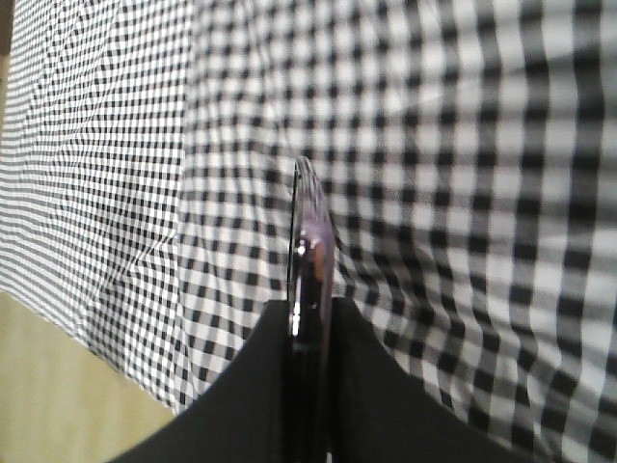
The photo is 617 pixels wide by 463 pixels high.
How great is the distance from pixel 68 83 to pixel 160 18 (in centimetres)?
33.4

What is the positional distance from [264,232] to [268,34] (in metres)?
0.145

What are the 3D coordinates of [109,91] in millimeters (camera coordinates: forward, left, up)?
(774, 325, 203)

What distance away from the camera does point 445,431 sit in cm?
7.0

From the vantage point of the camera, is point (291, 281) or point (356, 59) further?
point (356, 59)

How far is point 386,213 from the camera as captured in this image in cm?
26.7

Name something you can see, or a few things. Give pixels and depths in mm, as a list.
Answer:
- bed (483,145): 230 mm
- phone (315,237): 116 mm

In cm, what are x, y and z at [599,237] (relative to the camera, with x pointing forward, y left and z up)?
(19.4, -11.5, -0.8)

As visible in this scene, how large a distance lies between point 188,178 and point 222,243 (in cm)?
7.3

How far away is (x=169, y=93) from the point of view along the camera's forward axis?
2.101 ft

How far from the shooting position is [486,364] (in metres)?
0.239

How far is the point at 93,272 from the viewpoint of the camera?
74.3 centimetres

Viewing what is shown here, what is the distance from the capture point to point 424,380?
264mm

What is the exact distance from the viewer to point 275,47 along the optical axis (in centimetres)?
34.4

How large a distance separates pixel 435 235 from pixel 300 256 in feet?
0.480

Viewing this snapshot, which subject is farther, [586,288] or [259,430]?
[586,288]

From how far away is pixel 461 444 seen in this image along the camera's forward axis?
0.067 m

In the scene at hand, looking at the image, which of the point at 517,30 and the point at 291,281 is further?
the point at 517,30
